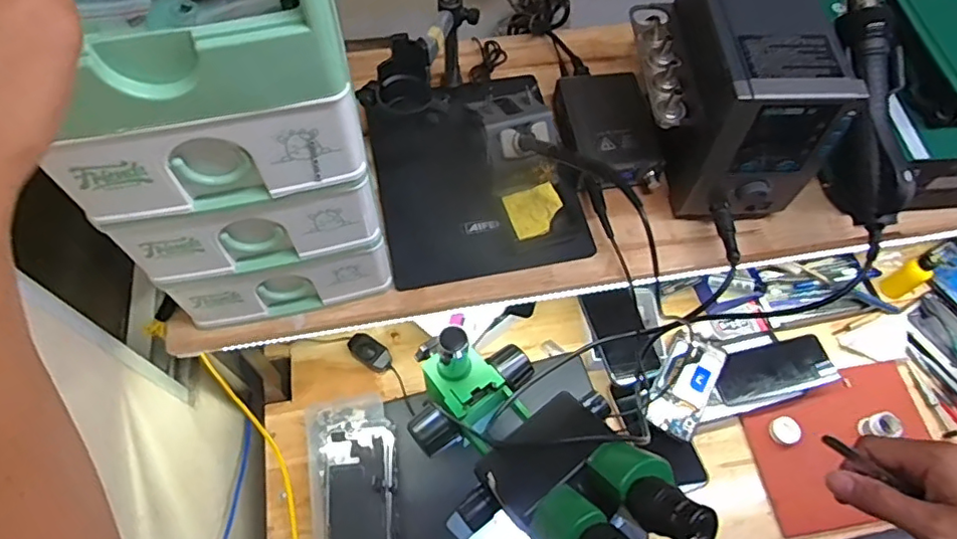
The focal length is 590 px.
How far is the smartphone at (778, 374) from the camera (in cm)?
81.8
